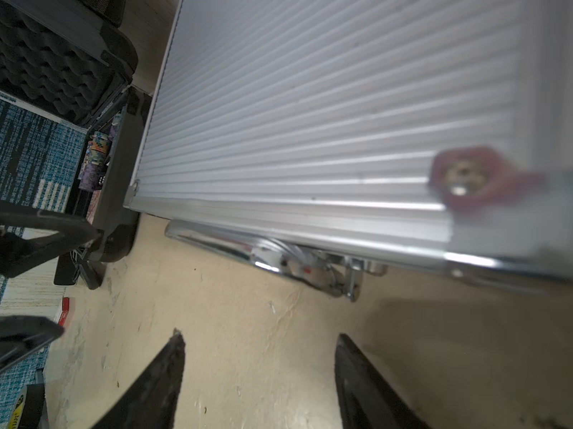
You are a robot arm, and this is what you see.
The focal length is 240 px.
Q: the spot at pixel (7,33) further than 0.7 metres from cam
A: No.
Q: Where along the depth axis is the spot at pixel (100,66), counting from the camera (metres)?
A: About 0.297 metres.
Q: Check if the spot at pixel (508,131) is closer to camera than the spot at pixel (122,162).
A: Yes.
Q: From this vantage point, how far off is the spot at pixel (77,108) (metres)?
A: About 0.422 metres.
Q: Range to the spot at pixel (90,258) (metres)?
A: About 0.269 metres.
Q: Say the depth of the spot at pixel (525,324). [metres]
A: About 0.084 metres.
